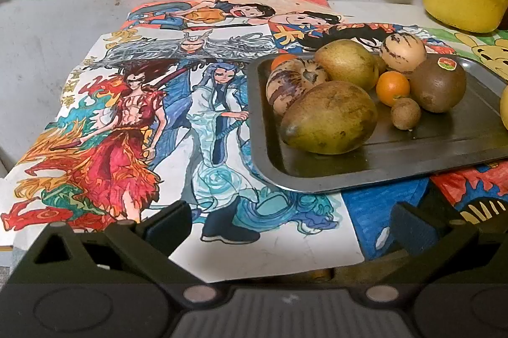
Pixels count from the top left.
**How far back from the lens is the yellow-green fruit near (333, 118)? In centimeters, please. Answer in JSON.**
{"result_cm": 19.9}

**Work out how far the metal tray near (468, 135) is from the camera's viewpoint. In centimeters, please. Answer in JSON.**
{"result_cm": 25.4}

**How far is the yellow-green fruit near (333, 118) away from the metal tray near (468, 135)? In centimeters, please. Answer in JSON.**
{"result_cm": 14.8}

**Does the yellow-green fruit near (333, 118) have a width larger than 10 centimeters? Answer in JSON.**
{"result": false}

